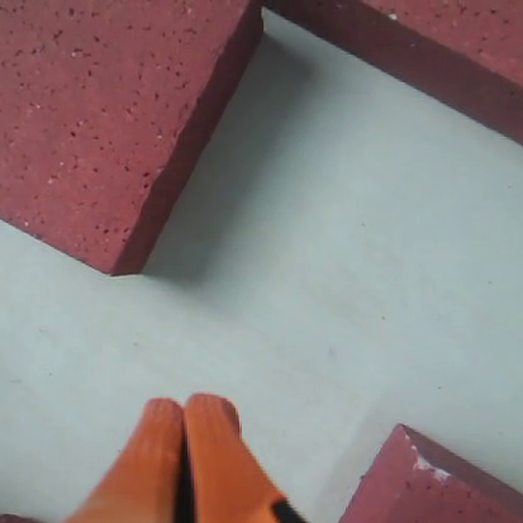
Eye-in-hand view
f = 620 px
How much lateral travel brings the tool tip in line with the red brick at 513,63 (mm)? Tell me briefly. 107 mm to the right, roughly.
Tool tip moves 240 mm along its heading. Still short of the red brick at 513,63 afterwards? No
